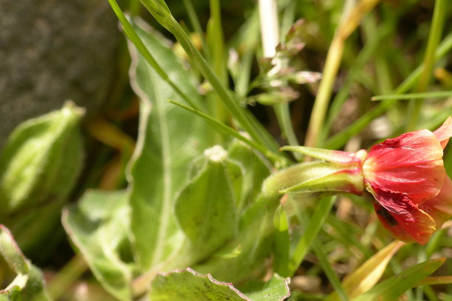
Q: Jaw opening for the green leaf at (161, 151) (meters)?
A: 0.019 m
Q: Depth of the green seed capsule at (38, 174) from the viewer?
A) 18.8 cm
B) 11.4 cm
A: A
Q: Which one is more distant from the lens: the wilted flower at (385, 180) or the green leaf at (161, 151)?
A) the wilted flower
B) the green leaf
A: B
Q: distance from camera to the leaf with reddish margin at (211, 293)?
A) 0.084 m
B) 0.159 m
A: B
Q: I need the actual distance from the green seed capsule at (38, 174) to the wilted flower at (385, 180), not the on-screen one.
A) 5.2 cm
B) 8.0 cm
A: B
